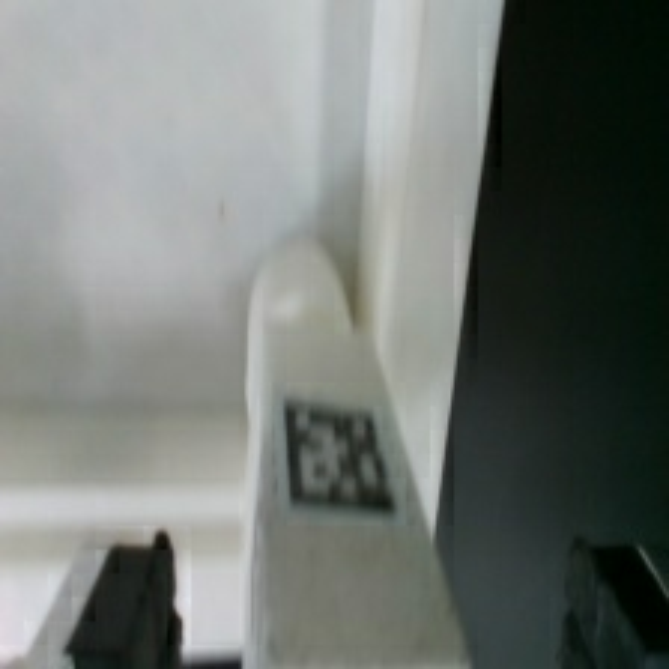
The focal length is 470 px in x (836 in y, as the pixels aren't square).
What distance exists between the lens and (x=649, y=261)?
0.583 feet

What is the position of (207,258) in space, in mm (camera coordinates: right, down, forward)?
(-42, -13, 149)

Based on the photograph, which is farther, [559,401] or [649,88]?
[559,401]

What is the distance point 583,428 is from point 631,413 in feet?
0.070

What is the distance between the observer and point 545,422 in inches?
7.44

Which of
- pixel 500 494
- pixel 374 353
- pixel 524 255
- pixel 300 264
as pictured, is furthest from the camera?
pixel 500 494

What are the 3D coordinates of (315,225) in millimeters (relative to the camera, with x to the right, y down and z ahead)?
(-8, -19, 152)

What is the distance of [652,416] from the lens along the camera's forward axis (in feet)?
0.648

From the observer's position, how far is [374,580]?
0.252 feet

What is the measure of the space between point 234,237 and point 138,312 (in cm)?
3.3

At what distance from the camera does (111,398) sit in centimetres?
15.5

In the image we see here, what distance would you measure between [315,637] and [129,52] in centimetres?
10.7

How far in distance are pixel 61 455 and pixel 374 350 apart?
0.096 meters

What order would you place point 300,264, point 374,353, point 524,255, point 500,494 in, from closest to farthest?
point 374,353
point 300,264
point 524,255
point 500,494

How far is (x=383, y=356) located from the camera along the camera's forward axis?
0.139 m

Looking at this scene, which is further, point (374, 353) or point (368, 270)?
point (368, 270)

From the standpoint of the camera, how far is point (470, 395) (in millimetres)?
180

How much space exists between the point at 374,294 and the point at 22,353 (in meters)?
0.109

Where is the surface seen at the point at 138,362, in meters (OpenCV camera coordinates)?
(-0.065, 0.006, 0.153)

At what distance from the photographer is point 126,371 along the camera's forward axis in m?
0.153

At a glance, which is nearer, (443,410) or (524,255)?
(443,410)

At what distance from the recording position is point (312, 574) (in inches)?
2.95

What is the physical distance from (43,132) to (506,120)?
0.458 feet
